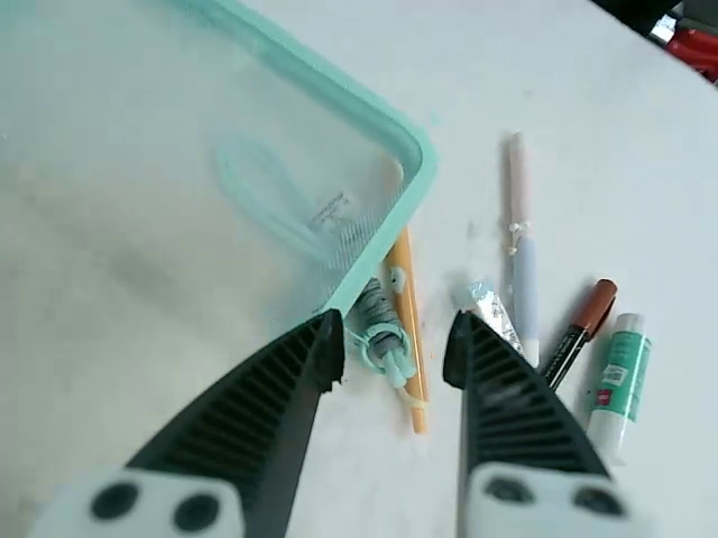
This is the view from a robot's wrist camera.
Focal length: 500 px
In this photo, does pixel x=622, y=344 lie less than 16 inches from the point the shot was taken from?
yep

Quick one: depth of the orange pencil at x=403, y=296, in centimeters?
Around 25.1 centimeters.

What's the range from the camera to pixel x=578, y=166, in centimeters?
34.1 centimeters or so.

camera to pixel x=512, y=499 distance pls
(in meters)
Depth: 0.073 meters.

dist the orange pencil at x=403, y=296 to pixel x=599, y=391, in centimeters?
Just about 12.4 centimeters.

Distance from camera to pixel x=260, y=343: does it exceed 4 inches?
yep

